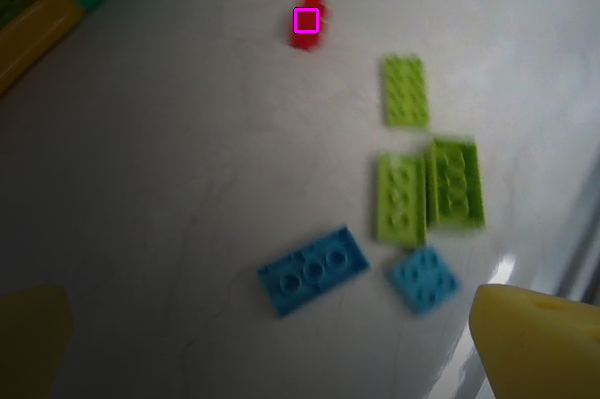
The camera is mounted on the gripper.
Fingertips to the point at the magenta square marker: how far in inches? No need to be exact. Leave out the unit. 10
